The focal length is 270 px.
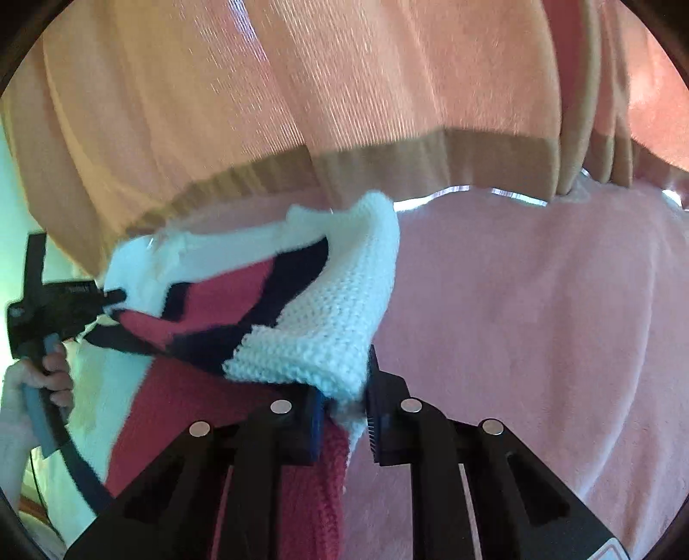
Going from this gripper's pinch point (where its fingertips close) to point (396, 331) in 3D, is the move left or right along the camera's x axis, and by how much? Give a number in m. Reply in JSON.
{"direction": "right", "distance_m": 0.033}

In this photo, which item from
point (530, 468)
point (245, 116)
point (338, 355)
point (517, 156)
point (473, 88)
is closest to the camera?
point (530, 468)

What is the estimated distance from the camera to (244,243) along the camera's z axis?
0.290 metres

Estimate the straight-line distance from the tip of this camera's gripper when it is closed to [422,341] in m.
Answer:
0.059

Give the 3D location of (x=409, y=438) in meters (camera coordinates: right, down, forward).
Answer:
(0.020, 0.046, 0.070)

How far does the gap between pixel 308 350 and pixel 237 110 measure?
0.315 meters

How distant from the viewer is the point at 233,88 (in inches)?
9.02

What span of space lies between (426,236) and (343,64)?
17.6cm

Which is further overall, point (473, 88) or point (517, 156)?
point (517, 156)

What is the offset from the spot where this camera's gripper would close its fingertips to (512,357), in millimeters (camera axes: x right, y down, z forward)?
(100, 5, 4)

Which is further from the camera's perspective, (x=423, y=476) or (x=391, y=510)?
(x=391, y=510)

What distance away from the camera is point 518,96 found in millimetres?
160

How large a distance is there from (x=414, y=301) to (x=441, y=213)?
11.1 centimetres

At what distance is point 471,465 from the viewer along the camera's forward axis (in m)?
0.064

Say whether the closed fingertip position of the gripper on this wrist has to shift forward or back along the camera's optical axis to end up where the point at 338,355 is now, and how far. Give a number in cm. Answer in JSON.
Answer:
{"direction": "back", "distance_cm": 3.5}

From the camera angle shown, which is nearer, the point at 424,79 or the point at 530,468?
the point at 530,468

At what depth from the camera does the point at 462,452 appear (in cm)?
6.7

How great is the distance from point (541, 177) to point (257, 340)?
308 mm

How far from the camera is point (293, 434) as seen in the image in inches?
2.77

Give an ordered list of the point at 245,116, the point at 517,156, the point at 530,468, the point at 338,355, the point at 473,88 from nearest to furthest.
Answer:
the point at 530,468, the point at 338,355, the point at 473,88, the point at 517,156, the point at 245,116

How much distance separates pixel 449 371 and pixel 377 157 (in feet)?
0.684

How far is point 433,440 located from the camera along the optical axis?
0.210 ft

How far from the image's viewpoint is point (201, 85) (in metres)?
0.217

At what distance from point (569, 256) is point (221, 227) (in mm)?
437

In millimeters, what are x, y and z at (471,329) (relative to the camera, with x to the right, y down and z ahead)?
(82, 26, 156)

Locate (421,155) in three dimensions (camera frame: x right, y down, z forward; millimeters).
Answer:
(78, -137, 240)

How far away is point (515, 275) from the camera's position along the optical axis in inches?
6.71
